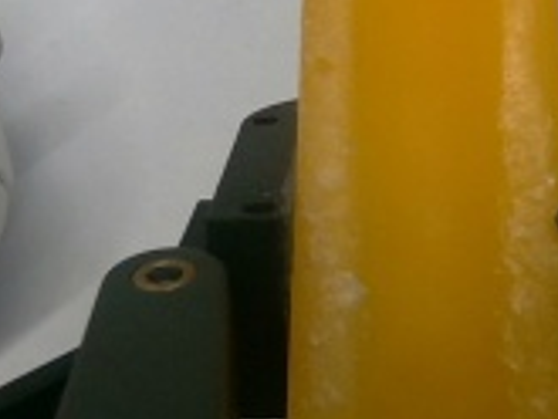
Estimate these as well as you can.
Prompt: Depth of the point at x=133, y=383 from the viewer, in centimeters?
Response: About 6.4 centimeters.

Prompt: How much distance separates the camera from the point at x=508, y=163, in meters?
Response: About 0.081 meters.

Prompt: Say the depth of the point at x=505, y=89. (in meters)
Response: About 0.083 meters.

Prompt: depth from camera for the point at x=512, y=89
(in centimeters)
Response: About 8.3 centimeters.

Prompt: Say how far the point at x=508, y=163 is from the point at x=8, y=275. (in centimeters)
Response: About 19.3 centimeters.

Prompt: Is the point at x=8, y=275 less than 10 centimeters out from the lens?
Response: Nope.

